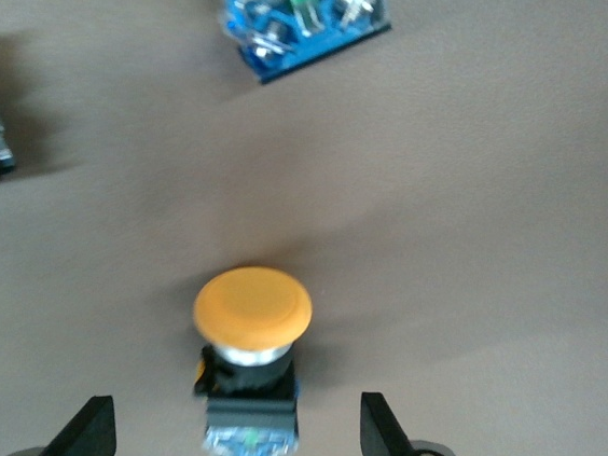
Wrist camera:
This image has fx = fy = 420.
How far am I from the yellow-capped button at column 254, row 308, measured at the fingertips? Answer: 2.0 inches, roughly.
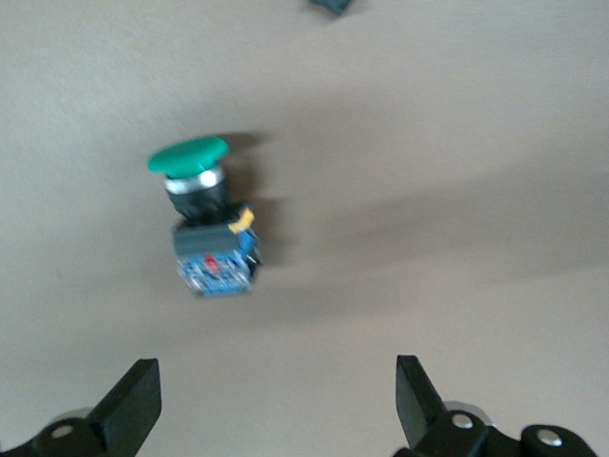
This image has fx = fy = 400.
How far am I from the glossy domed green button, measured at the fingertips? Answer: 4.0 inches, roughly.
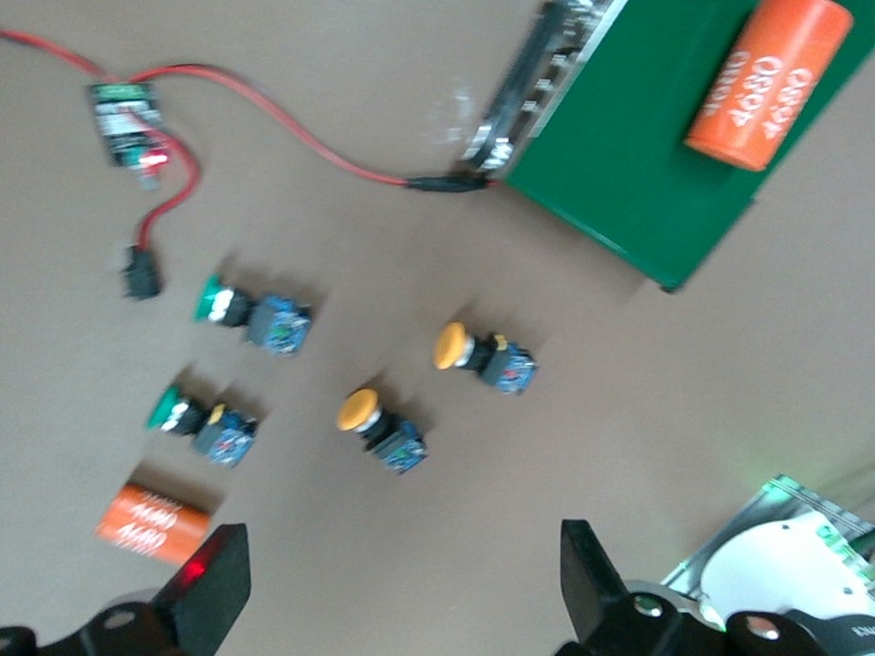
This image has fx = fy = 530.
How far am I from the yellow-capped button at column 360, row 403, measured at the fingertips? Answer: 11.1 inches, roughly.
